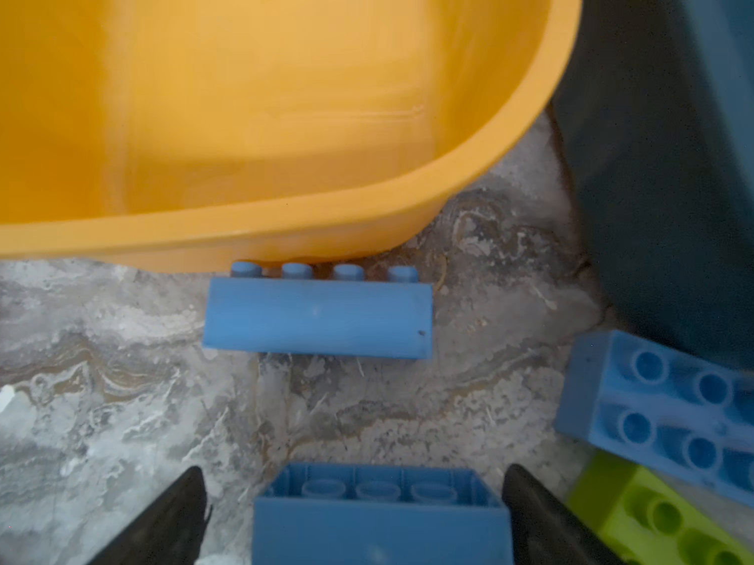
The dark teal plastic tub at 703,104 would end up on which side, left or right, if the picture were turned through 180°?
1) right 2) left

2)

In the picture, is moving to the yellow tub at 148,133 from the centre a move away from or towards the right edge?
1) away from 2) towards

1)

